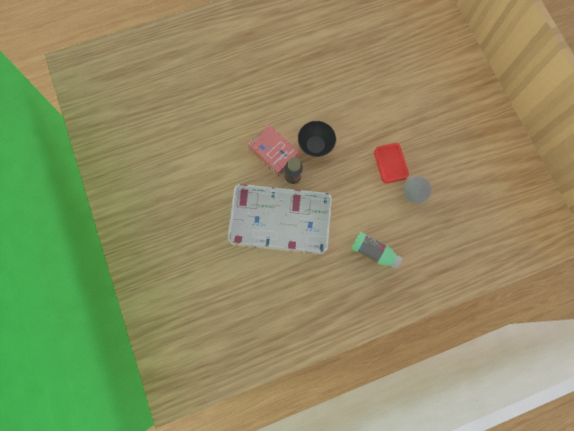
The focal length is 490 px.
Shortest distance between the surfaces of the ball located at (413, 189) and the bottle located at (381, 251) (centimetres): 12.4
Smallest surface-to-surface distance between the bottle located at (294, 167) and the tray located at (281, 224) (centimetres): 2.4
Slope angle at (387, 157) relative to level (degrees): 0
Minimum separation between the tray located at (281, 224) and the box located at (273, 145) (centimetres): 3.8
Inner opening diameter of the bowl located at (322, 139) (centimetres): 9.3
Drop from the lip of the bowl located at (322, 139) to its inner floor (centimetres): 3.8
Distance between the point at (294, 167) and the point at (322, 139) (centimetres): 15.4
